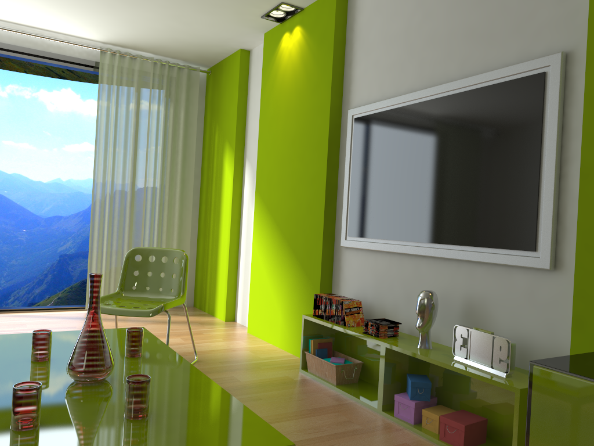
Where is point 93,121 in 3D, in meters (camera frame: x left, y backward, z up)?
(4.26, -10.78, 2.12)

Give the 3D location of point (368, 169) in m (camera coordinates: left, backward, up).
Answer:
(-0.46, -3.30, 0.34)

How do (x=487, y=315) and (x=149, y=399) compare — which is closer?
(x=149, y=399)

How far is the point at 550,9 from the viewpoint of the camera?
2.30 metres

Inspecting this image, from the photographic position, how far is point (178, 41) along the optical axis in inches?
191

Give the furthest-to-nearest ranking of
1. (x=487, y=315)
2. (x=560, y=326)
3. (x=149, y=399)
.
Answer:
(x=487, y=315)
(x=560, y=326)
(x=149, y=399)

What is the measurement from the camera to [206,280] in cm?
541

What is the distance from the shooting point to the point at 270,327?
164 inches

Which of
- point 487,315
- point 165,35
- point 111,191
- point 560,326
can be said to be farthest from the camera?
point 111,191

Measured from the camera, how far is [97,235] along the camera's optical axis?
504 cm

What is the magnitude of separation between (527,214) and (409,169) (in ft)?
2.66

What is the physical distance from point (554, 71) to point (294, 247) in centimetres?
219

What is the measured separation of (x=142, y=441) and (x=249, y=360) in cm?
222

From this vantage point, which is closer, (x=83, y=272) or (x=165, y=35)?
(x=165, y=35)

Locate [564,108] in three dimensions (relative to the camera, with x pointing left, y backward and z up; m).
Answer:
(-1.15, -2.22, 0.49)

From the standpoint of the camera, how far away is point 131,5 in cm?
409

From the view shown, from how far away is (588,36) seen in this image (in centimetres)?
204

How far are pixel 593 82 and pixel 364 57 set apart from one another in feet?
5.55

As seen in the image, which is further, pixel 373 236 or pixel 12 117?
pixel 12 117

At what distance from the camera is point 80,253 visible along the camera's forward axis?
35.2 ft

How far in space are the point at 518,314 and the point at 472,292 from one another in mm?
275

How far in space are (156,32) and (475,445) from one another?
4154 mm

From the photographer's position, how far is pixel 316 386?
3.12 meters
